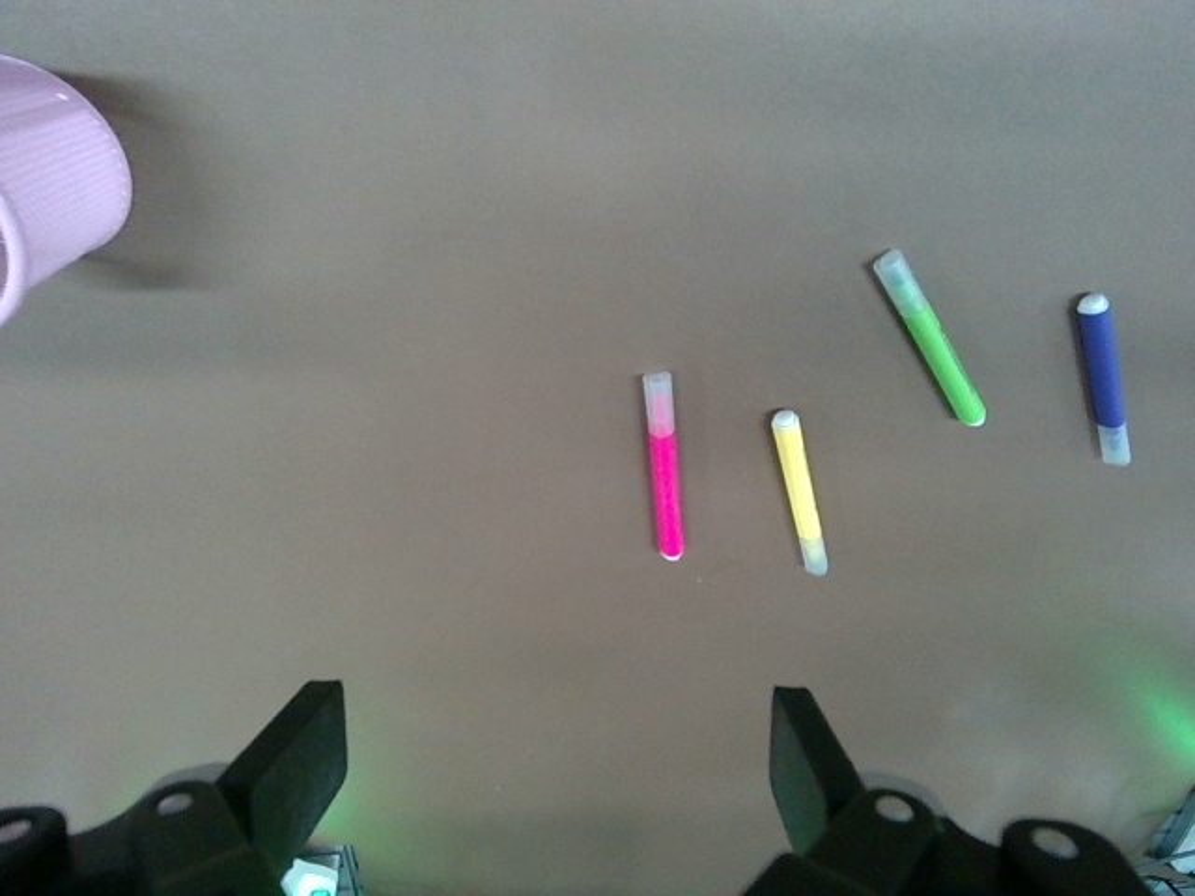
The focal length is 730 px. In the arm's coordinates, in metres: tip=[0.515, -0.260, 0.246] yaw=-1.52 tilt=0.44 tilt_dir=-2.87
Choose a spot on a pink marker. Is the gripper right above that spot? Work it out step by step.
Pink marker: at (663, 469)
Where the gripper would land: (531, 340)
Gap right in the picture ≈ 0.073 m
Gap up in the picture ≈ -0.084 m
Picture right, in the arm's axes = (cos(yaw), sin(yaw)) = (cos(-1.52), sin(-1.52)) = (0.051, -0.999)
Picture up, in the arm's axes = (-sin(yaw), cos(yaw)) = (0.999, 0.051)
Move = gap right × picture right + gap up × picture up = 0.073 × (0.051, -0.999) + (-0.084) × (0.999, 0.051) = (-0.080, -0.077) m
New position = tip + move = (0.515, -0.260) + (-0.080, -0.077) = (0.435, -0.337) m
Distance to move = √((-0.080)² + (-0.077)²) = 0.111 m
Lined up (within 0.02 m)? 0.111 ≥ 0.02, so no
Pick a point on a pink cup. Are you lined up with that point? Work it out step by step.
Pink cup: at (49, 168)
Where the gripper would land: (531, 340)
Gap right in the picture ≈ -0.171 m
Gap up in the picture ≈ 0.102 m
Picture right, in the arm's axes = (cos(yaw), sin(yaw)) = (cos(-1.52), sin(-1.52)) = (0.051, -0.999)
Picture up, in the arm's axes = (-sin(yaw), cos(yaw)) = (0.999, 0.051)
Move = gap right × picture right + gap up × picture up = -0.171 × (0.051, -0.999) + 0.102 × (0.999, 0.051) = (0.093, 0.176) m
New position = tip + move = (0.515, -0.260) + (0.093, 0.176) = (0.608, -0.084) m
Distance to move = √(0.093² + 0.176²) = 0.199 m
Lined up (within 0.02 m)? 0.199 ≥ 0.02, so no
